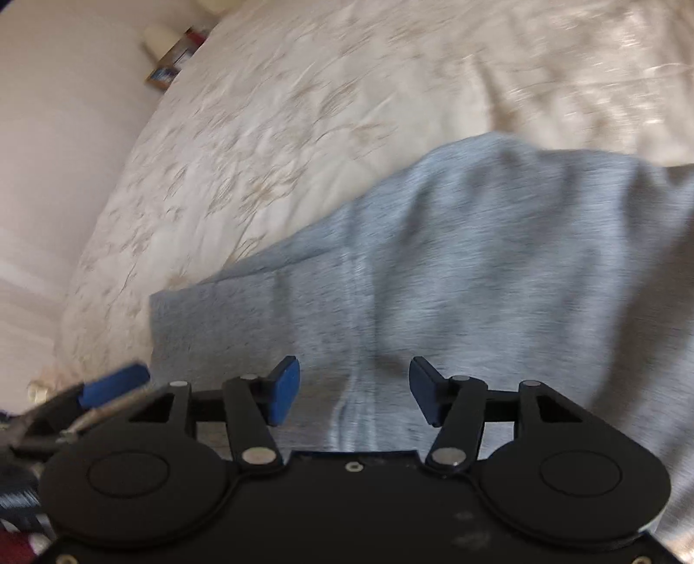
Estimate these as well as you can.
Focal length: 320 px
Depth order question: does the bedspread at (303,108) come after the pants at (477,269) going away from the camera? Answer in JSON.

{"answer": true}

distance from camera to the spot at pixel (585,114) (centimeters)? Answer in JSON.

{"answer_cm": 17.4}

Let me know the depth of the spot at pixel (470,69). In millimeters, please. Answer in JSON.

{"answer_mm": 249}

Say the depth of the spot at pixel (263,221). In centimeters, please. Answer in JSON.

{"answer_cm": 31.9}

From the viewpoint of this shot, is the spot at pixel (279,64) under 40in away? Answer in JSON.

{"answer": true}

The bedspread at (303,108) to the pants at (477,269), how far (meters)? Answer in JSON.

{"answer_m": 0.319}

